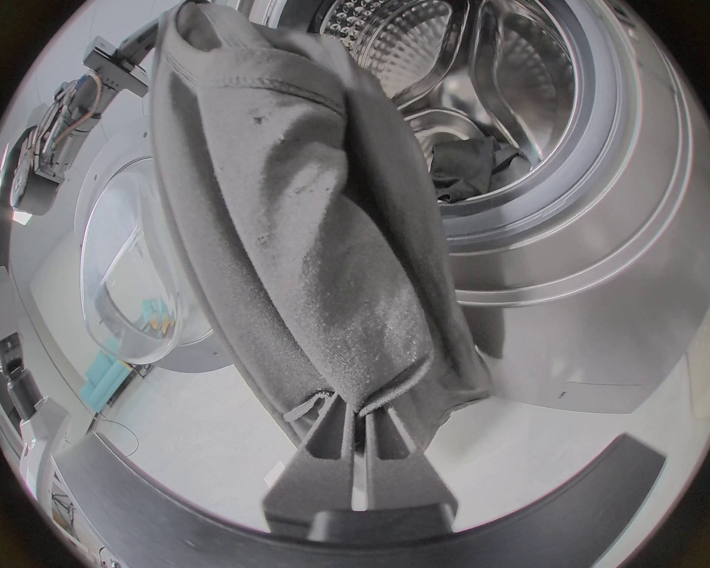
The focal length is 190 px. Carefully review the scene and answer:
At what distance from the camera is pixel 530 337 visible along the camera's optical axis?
0.163 m

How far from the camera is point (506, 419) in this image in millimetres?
232

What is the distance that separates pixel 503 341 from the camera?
0.192 metres

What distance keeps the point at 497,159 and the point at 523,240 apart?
16.0 centimetres

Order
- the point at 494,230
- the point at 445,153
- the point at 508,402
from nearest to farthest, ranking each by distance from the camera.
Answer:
the point at 494,230 → the point at 445,153 → the point at 508,402

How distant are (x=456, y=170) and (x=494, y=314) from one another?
0.589 ft

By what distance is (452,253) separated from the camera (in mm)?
175

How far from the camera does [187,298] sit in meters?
0.239

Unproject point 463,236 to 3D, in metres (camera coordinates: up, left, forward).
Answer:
(0.042, -0.096, 0.157)

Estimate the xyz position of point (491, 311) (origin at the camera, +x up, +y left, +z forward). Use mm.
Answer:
(-31, -145, 180)

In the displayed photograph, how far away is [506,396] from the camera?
0.832 ft

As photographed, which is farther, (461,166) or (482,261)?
(461,166)

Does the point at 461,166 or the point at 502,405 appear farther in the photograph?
the point at 502,405

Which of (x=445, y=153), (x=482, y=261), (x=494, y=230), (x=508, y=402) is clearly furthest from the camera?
(x=508, y=402)

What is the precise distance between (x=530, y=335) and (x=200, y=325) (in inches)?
17.95

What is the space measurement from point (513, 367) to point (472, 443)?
0.159m

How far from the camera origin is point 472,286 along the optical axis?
0.182 metres

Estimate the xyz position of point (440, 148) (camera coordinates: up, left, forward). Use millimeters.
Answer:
(167, -104, 197)

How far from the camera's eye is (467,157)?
0.196m

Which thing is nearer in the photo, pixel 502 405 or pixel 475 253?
pixel 475 253

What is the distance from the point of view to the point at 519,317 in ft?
0.525

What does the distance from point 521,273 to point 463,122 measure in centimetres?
33.2

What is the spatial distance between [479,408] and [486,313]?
23.1 centimetres
